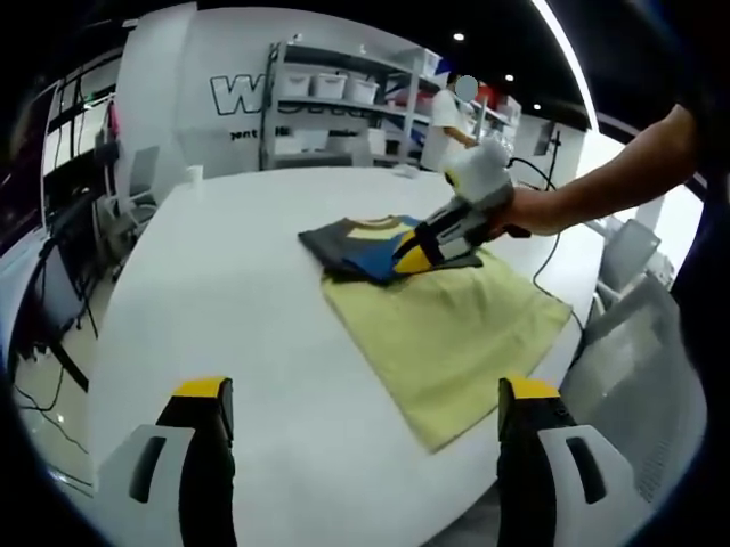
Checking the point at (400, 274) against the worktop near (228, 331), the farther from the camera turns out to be the point at (400, 274).
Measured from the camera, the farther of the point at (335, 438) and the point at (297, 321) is the point at (297, 321).
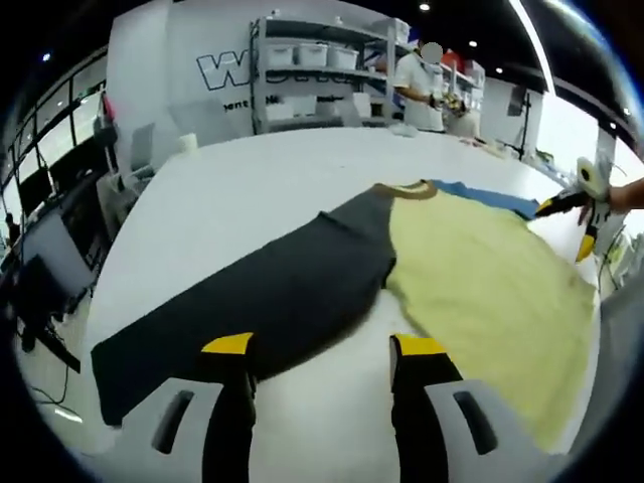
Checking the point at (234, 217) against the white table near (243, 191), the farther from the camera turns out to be the white table near (243, 191).
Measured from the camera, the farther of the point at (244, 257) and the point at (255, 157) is the point at (255, 157).
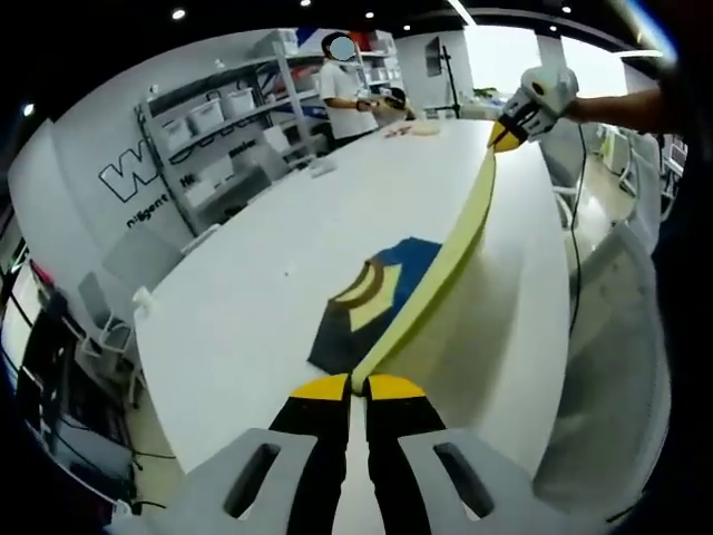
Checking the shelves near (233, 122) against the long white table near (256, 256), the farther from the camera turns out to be the shelves.
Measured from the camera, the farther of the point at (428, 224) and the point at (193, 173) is the point at (193, 173).
